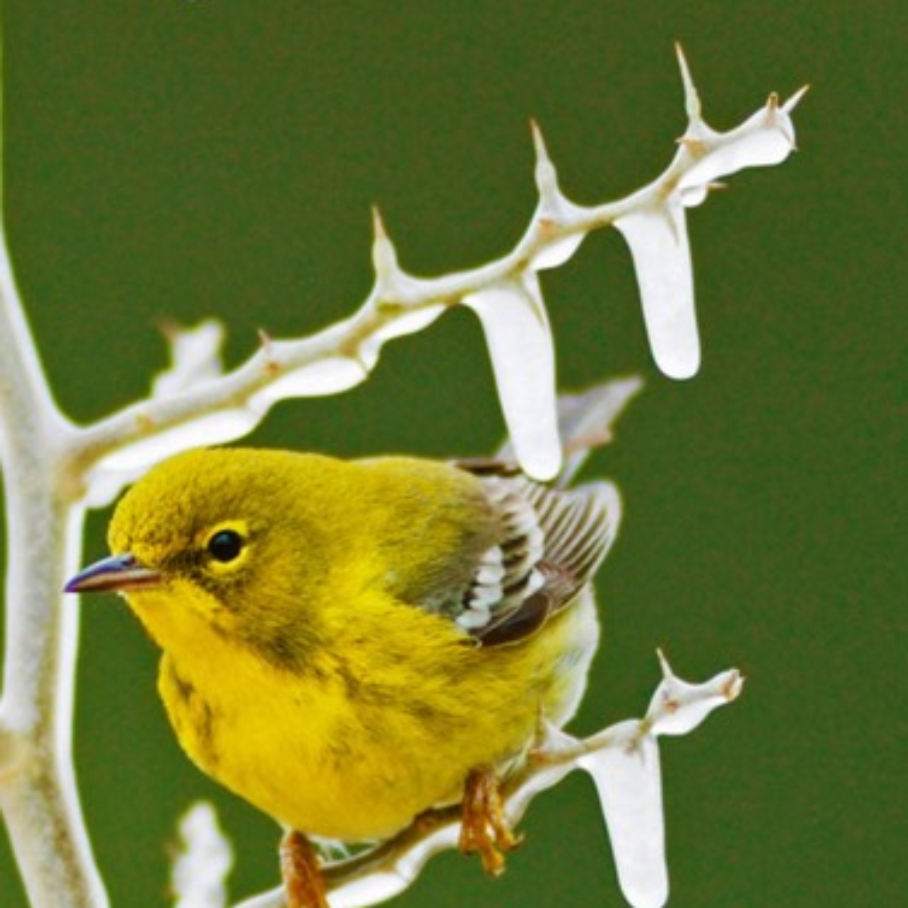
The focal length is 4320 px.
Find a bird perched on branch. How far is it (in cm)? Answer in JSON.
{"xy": [360, 637], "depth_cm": 69.7}
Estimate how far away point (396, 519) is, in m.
0.721
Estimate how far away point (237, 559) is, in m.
0.698
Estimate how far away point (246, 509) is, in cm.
70.5
